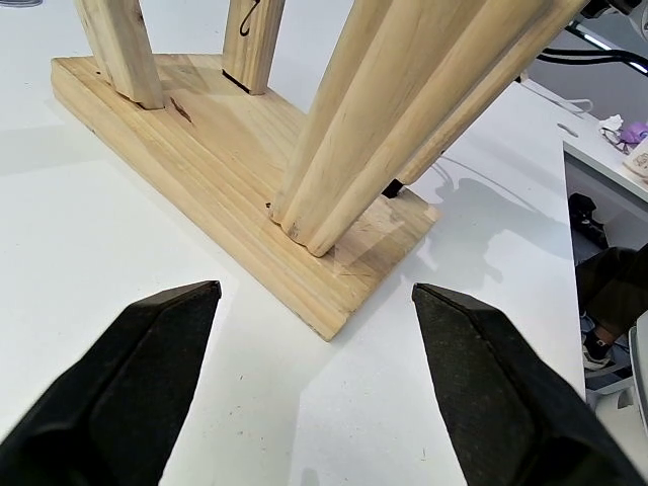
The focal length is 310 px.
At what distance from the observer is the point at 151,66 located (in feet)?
0.58

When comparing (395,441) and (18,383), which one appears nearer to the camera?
(18,383)

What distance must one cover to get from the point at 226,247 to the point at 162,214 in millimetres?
41

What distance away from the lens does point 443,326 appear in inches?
3.18

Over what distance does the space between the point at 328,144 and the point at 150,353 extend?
0.09 meters

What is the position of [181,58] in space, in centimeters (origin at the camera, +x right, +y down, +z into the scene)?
(-11.2, -16.4, 24.4)

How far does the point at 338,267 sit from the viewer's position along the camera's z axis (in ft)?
0.54

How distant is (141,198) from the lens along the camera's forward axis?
0.17 metres

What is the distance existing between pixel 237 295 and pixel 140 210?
0.238 ft

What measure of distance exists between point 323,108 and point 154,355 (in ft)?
0.32

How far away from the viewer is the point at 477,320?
0.07 m

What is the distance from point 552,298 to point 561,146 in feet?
1.84

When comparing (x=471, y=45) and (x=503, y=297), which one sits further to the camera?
(x=503, y=297)

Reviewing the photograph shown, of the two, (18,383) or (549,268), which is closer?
(18,383)

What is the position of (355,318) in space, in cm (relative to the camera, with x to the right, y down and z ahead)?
(1.8, 2.9, 17.1)

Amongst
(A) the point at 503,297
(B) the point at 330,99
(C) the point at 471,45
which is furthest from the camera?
(A) the point at 503,297

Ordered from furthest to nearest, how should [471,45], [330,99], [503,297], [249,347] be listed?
[503,297] > [249,347] > [330,99] > [471,45]

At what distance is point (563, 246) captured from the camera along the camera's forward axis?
13.00 inches

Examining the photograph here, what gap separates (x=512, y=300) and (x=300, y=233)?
18.1 cm

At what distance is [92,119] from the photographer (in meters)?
0.18

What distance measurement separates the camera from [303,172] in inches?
5.38

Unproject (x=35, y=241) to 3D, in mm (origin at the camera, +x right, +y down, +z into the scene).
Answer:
(-128, -11, 136)

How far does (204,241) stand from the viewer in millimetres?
168
